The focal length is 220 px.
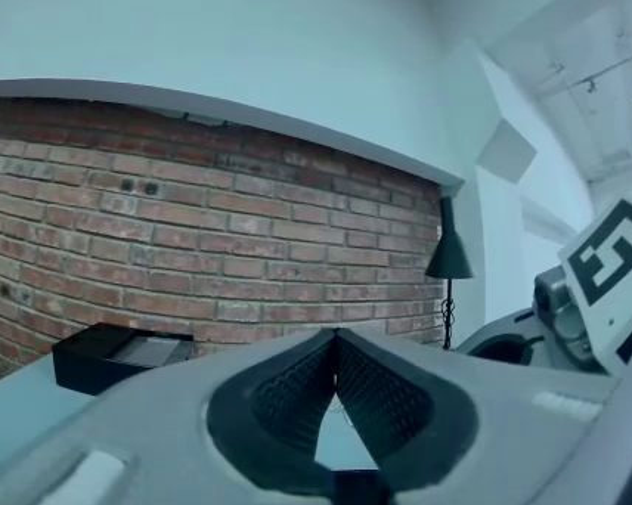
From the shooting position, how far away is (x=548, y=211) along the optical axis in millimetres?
1216

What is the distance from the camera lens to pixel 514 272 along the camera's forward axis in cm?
75.6

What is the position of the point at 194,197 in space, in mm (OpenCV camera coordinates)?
(-333, -142, 561)

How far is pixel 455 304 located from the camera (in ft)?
2.59

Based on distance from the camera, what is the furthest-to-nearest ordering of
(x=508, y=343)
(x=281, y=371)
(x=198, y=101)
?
1. (x=198, y=101)
2. (x=508, y=343)
3. (x=281, y=371)

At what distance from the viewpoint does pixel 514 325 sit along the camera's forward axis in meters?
0.12

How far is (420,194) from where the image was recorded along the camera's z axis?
846 millimetres

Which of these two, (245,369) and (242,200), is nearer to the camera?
(245,369)

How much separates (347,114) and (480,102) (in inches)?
24.21

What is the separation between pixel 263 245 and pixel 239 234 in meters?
0.07

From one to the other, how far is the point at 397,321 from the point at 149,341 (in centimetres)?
74.8

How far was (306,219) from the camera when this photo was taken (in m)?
0.67

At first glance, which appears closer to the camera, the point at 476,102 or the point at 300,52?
the point at 300,52

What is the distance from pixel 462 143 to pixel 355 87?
0.52 m

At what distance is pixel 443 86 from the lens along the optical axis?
2.617 ft

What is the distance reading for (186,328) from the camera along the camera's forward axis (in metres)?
0.54

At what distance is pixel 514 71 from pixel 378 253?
275.9cm

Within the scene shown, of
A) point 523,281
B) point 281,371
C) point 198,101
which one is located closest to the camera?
point 281,371

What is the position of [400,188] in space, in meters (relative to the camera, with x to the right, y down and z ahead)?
(0.333, -0.250, 0.809)

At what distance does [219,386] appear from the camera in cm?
6.3

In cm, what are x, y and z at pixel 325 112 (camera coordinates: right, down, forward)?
(2.1, -39.7, 56.0)

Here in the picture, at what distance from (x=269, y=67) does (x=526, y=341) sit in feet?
2.50

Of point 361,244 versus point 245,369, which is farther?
point 361,244
